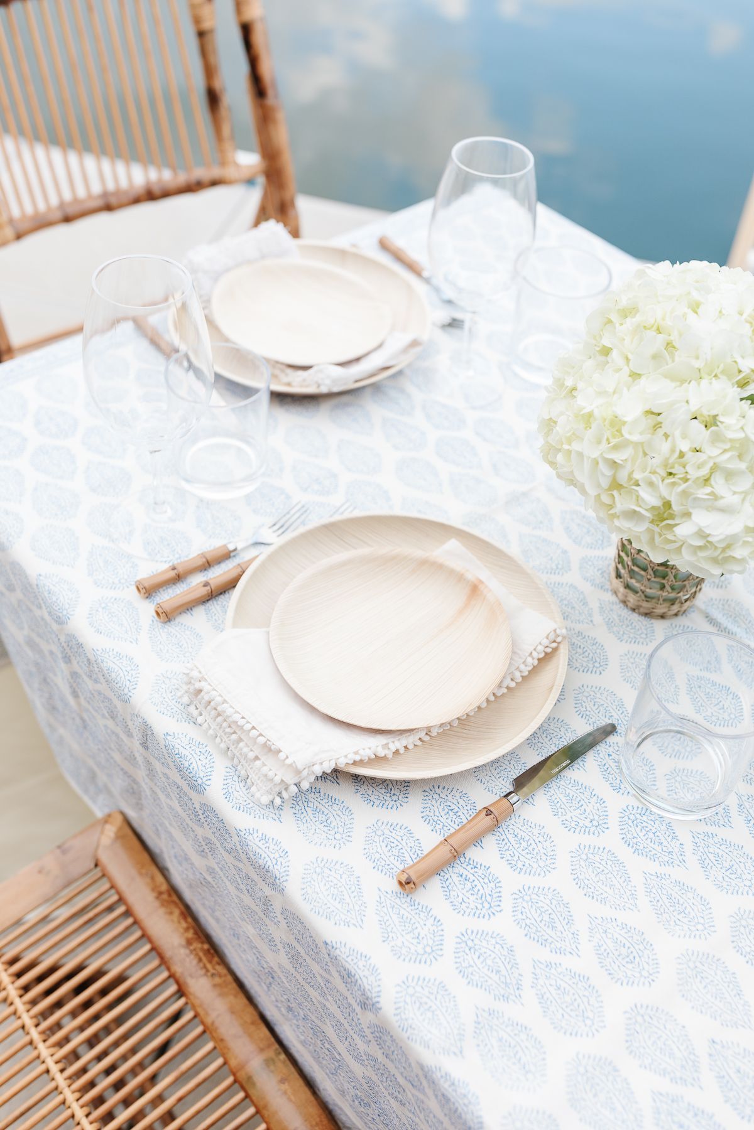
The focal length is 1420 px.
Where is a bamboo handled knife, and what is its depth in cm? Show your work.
Location: (497, 808)
Edges: (400, 887), (611, 722)
Apparent span = √((611 − 400)² + (887 − 722)²) = 268 px
Actual span ≈ 17.5 cm
Depth = focal length × actual span / apparent span = 1420 × 17.5 / 268 = 92.7 cm
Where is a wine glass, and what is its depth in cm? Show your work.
Location: (147, 382)
Edges: (142, 255), (151, 556)
Apparent span = √((151 − 142)² + (556 − 255)²) = 301 px
Actual span ≈ 22.0 cm
Depth = focal length × actual span / apparent span = 1420 × 22.0 / 301 = 103.8 cm
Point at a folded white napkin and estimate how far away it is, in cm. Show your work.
Location: (298, 728)
Edges: (210, 731), (563, 629)
Apparent span = √((563 − 210)² + (731 − 629)²) = 367 px
Actual span ≈ 24.7 cm
Depth = focal length × actual span / apparent span = 1420 × 24.7 / 367 = 95.6 cm
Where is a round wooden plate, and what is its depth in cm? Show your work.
Location: (421, 538)
Edges: (289, 535), (537, 724)
Apparent span = √((537 − 289)² + (724 − 535)²) = 312 px
Actual span ≈ 22.7 cm
Depth = focal length × actual span / apparent span = 1420 × 22.7 / 312 = 103.3 cm
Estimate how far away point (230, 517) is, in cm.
111.2
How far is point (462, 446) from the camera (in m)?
1.188
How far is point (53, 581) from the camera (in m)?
1.054
